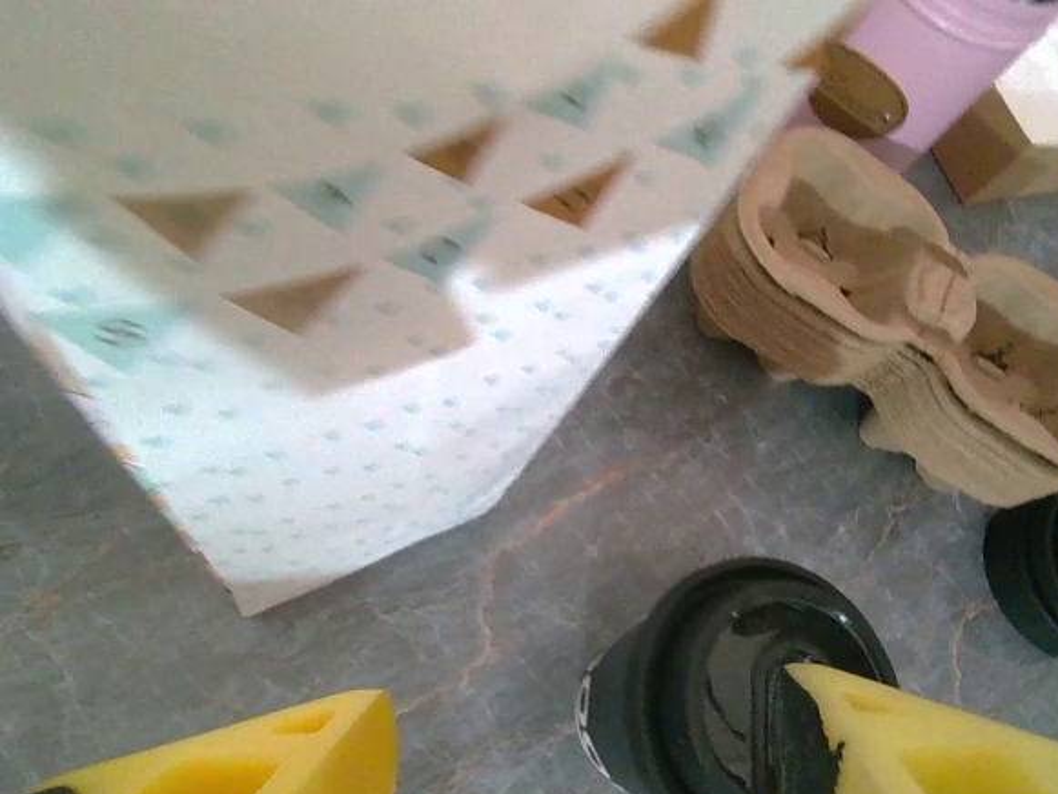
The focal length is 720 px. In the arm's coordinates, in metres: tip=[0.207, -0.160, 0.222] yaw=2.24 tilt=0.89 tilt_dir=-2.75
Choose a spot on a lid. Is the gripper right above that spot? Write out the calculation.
Lid: pixel (778, 618)
Going straight down, the gripper lands at: (416, 728)
Error right in the picture ≈ 0.091 m
Error up in the picture ≈ 0.028 m
Picture right, in the arm's axes = (cos(yaw), sin(yaw)) = (cos(2.24), sin(2.24)) = (-0.620, 0.784)
Picture up, in the arm's axes = (-sin(yaw), cos(yaw)) = (-0.784, -0.620)
Move = error right × picture right + error up × picture up = 0.091 × (-0.620, 0.784) + 0.028 × (-0.784, -0.620) = (-0.078, 0.054) m
New position = tip + move = (0.207, -0.160) + (-0.078, 0.054) = (0.129, -0.106) m
Distance to move = √((-0.078)² + 0.054²) = 0.095 m
Lined up (within 0.02 m)? 0.095 ≥ 0.02, so no
